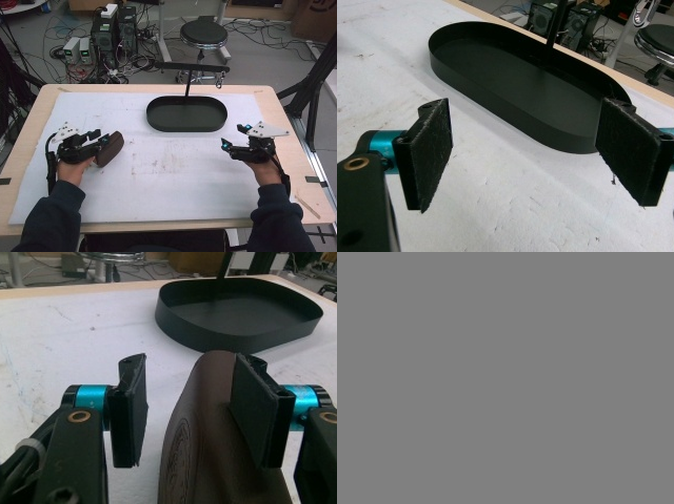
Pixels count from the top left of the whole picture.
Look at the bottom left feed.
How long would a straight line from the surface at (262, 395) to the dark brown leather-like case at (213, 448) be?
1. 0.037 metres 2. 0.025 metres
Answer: 2
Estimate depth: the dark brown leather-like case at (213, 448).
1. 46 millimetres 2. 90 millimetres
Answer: 2
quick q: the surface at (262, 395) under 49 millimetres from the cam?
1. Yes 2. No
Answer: 2
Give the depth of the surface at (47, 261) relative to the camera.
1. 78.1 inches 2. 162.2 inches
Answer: 1
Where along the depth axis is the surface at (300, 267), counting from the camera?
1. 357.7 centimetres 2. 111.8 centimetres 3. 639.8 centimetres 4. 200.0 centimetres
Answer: 1
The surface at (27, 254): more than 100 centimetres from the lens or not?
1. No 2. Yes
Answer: 2
